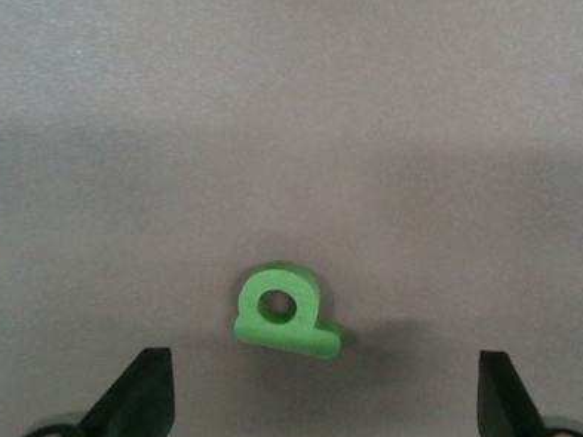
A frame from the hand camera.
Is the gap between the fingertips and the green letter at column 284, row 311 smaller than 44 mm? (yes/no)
yes
